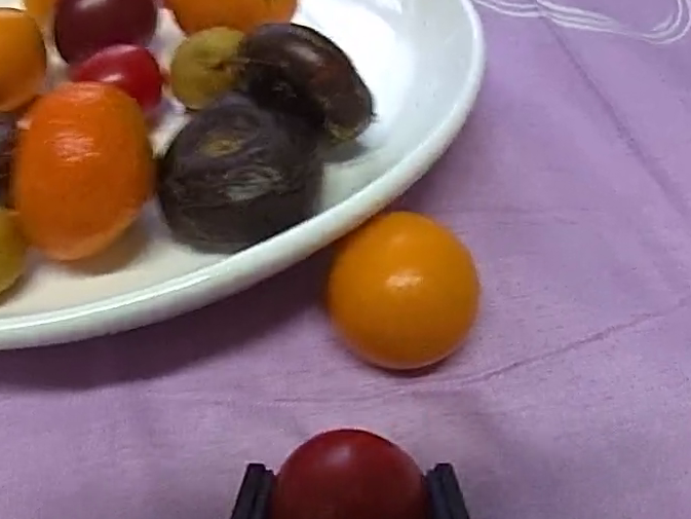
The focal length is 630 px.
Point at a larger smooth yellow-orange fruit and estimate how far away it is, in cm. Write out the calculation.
Pixel: (405, 290)
Edge pixels: (344, 341), (461, 243)
Span in the image = √((461 − 344)² + (341 − 243)²) = 153 px
True span ≈ 3.5 cm
Depth = focal length × true span ÷ span in the image = 630 × 3.5 ÷ 153 = 14.4 cm
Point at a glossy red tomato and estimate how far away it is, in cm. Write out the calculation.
Pixel: (347, 504)
Edge pixels: (270, 513), (427, 513)
Span in the image = 427 − 270 = 157 px
True span ≈ 2.8 cm
Depth = focal length × true span ÷ span in the image = 630 × 2.8 ÷ 157 = 11.2 cm
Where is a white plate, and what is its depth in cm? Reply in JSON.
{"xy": [405, 21], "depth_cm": 21.4}
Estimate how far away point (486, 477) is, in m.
0.14
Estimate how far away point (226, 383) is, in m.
0.15
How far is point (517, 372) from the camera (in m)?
0.16
